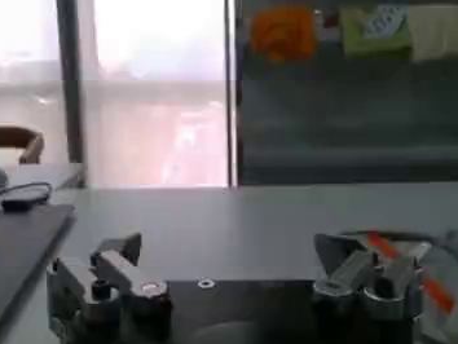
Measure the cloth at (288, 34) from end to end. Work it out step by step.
Physical size ≈ 18.1 cm
Edges: (251, 34), (315, 34)
Size in pixels = 315 - 251 = 64 px
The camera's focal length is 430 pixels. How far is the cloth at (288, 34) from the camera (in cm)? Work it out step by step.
Distance from the camera = focal length · physical size / size in pixels = 430 · 18.1 / 64 = 121.6 cm
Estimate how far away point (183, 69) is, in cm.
182.9
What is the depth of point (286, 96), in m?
1.626
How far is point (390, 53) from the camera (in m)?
1.220
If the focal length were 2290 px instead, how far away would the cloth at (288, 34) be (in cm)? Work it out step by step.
Distance from the camera = focal length · physical size / size in pixels = 2290 · 18.1 / 64 = 647.6 cm
